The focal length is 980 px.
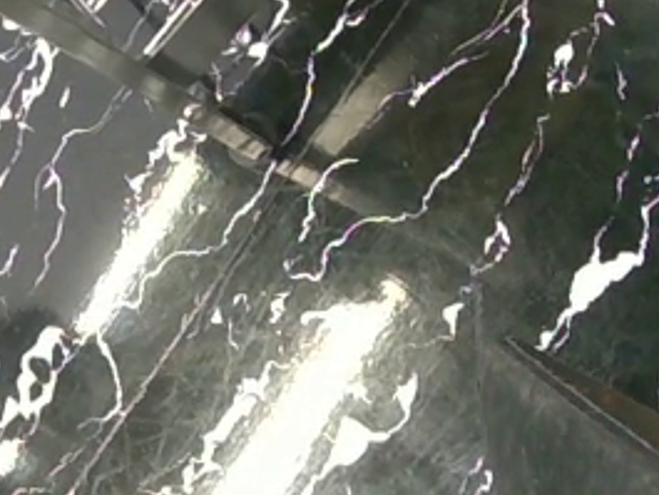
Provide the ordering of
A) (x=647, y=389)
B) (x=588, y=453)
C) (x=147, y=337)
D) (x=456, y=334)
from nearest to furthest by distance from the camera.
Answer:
1. (x=588, y=453)
2. (x=647, y=389)
3. (x=456, y=334)
4. (x=147, y=337)

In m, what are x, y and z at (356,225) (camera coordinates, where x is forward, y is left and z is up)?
(0.394, -0.010, 0.009)

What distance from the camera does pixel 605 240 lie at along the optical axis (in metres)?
0.35

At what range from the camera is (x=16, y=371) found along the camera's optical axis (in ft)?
1.49

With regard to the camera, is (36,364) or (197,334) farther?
(36,364)

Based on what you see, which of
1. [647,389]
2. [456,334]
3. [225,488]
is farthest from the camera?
[225,488]

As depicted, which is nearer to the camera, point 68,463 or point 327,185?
point 327,185

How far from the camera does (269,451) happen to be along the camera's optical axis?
392 mm

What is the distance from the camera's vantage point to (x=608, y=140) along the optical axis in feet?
1.18

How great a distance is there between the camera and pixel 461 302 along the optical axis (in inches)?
14.62

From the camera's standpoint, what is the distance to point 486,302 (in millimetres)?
367

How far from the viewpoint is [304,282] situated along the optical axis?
39.9 cm

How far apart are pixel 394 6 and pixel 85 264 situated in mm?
182

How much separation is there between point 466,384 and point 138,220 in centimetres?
16.8

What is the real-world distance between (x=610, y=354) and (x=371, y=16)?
165mm

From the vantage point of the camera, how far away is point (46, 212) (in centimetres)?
46.3

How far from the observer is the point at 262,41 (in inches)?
16.86

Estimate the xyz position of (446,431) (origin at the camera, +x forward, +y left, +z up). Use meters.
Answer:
(0.365, -0.042, -0.067)

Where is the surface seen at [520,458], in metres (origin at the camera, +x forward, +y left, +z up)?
(0.135, -0.025, -0.028)

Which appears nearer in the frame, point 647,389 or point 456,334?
point 647,389

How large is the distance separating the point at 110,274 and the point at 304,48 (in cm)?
13.4

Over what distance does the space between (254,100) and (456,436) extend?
166 mm

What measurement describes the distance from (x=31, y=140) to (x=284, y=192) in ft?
0.49
